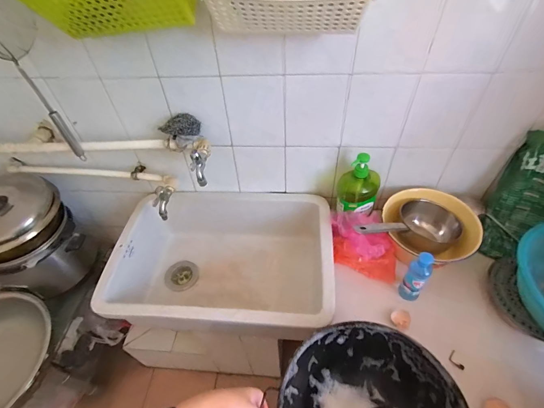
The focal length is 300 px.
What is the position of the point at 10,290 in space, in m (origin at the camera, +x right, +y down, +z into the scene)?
(-0.817, 0.269, 0.926)

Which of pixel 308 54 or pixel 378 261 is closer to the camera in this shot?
pixel 308 54

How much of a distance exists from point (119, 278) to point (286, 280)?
0.507 meters

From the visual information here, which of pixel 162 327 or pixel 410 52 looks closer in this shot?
pixel 410 52

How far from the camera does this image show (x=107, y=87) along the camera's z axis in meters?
0.809

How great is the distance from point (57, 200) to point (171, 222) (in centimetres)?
32.8

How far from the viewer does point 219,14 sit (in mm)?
489

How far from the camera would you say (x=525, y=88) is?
65.1cm

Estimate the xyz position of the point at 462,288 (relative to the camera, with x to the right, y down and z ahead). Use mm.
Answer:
(494, 219, 778)

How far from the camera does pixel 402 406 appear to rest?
593 mm

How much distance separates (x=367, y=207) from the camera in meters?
0.837

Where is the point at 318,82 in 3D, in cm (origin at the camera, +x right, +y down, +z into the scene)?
(10.6, -27.7, 68.7)

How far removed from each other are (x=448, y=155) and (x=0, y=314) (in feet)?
4.683

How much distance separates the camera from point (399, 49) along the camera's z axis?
0.628 metres

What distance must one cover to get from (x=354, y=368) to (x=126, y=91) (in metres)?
0.943

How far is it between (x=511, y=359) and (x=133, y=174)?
1.076 meters

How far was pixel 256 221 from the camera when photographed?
1019 mm

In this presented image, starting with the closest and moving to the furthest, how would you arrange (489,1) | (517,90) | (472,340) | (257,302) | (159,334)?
(489,1)
(517,90)
(472,340)
(257,302)
(159,334)

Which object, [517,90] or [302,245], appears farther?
[302,245]

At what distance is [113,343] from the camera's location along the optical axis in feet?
3.741

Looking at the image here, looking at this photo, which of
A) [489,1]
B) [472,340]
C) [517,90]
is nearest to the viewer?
[489,1]

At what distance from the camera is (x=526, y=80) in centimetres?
63.7

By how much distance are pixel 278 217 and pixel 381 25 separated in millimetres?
610
